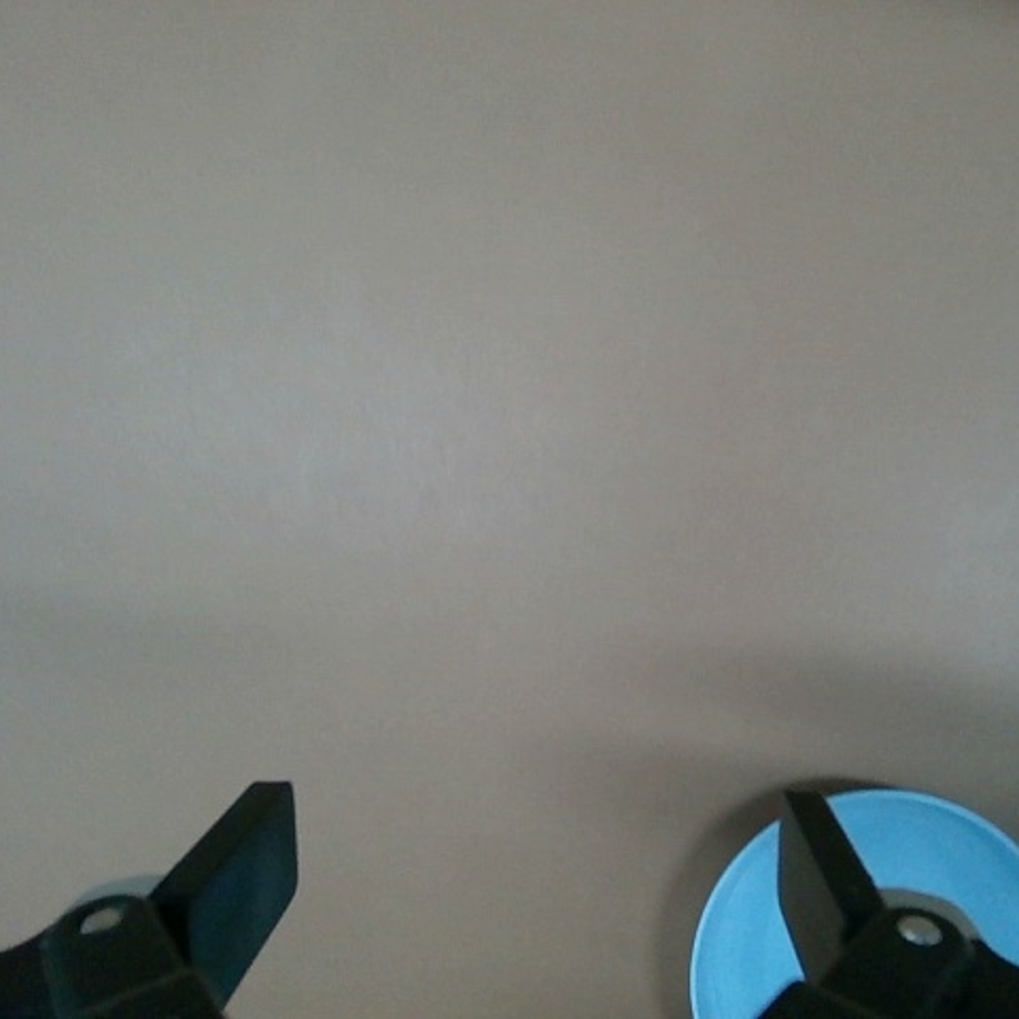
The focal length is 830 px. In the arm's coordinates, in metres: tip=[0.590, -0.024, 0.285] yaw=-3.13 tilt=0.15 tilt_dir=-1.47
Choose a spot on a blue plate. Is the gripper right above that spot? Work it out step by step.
Blue plate: at (920, 843)
Where the gripper would land: (580, 661)
Offset right in the image ≈ 0.181 m
Offset up in the image ≈ -0.102 m
Image right, in the arm's axes = (cos(yaw), sin(yaw)) = (cos(-3.13), sin(-3.13)) = (-1.000, -0.012)
Image up, in the arm's axes = (-sin(yaw), cos(yaw)) = (0.012, -1.000)
Move = offset right × image right + offset up × image up = 0.181 × (-1.000, -0.012) + (-0.102) × (0.012, -1.000) = (-0.182, 0.100) m
Target = tip + move = (0.590, -0.024) + (-0.182, 0.100) = (0.408, 0.076) m
Distance to move = √((-0.182)² + 0.100²) = 0.208 m
Lined up (within 0.02 m)? 0.208 ≥ 0.02, so no
